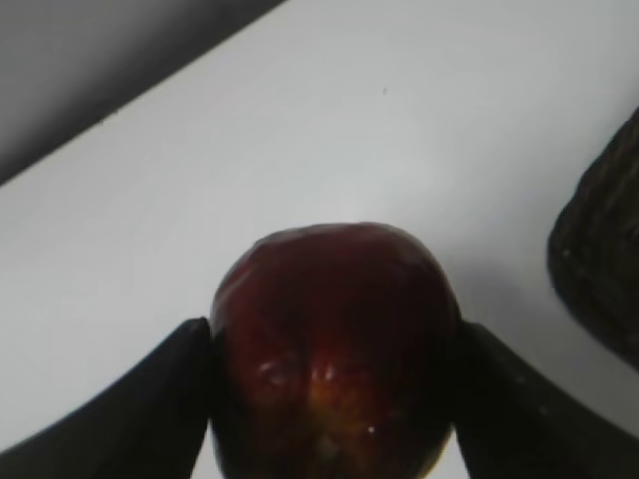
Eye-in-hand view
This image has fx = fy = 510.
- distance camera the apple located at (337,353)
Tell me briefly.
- The depth is 95 millimeters.
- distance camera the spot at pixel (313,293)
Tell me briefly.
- The depth is 102 millimeters.
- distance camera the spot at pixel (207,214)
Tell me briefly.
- The depth is 361 millimeters.
